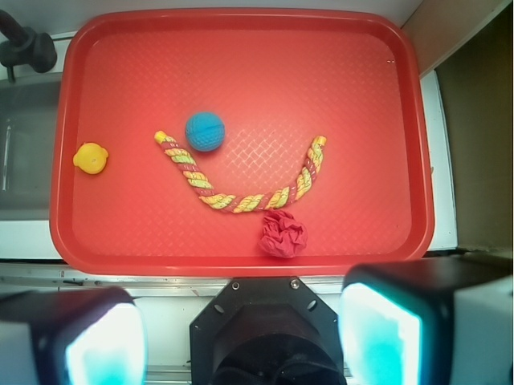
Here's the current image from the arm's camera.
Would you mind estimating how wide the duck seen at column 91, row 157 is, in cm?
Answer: Something like 3.1 centimetres.
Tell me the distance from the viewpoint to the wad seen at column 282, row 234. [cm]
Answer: 24.3 centimetres, roughly.
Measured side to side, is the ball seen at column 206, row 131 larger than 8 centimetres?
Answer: No
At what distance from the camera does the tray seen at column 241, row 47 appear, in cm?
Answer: Roughly 30.1 centimetres from the viewpoint.
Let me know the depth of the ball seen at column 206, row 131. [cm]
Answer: 25.0 centimetres, roughly.
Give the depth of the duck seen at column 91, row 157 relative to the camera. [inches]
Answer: Looks like 10.5 inches.
